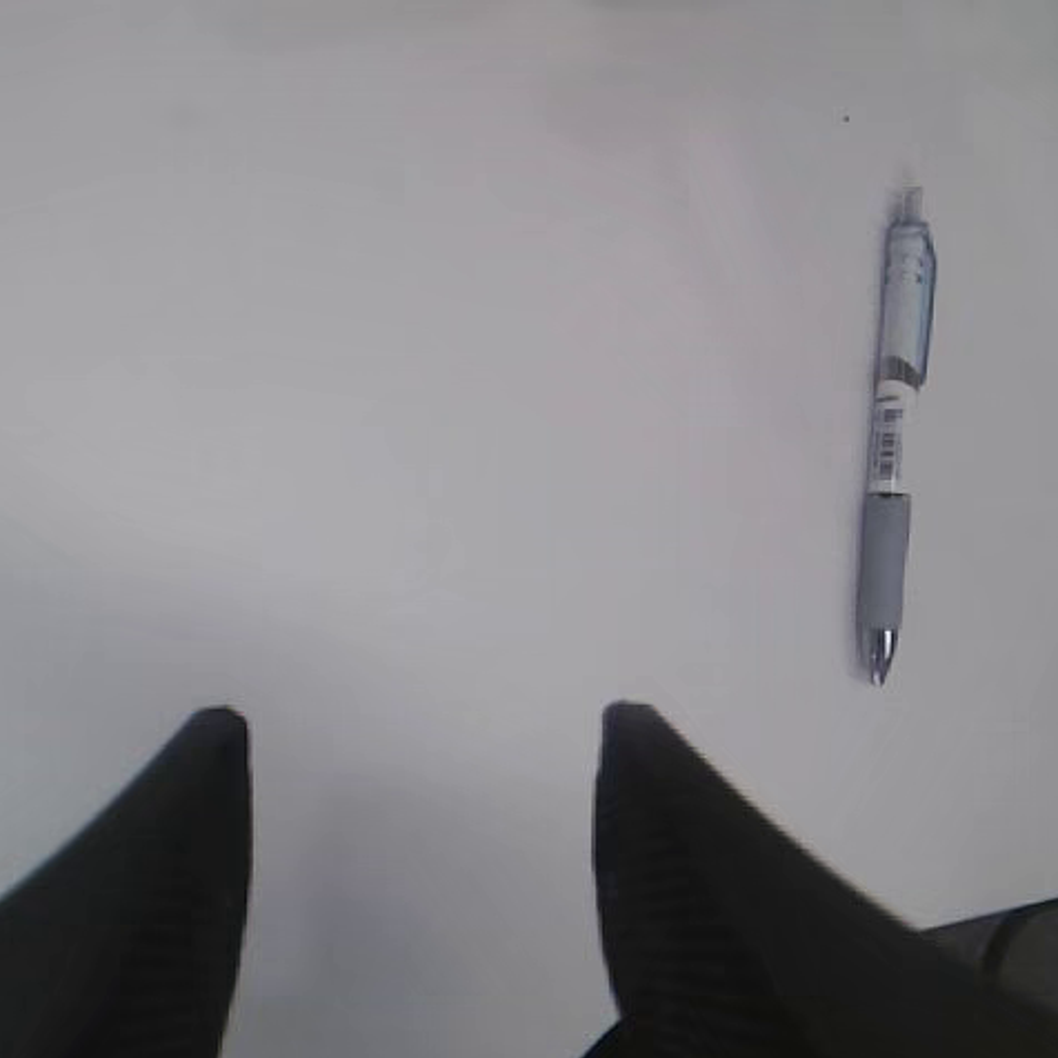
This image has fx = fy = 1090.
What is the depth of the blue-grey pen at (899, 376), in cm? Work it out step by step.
Physical size ≈ 14.9 cm
Endpoints: (873, 683), (916, 189)
Apparent size = √((916 - 873)² + (683 - 189)²) = 496 px
Depth = focal length · physical size / apparent size = 1090 · 14.9 / 496 = 32.7 cm
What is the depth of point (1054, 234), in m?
0.341
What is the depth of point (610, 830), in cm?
11.2
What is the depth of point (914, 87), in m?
0.339
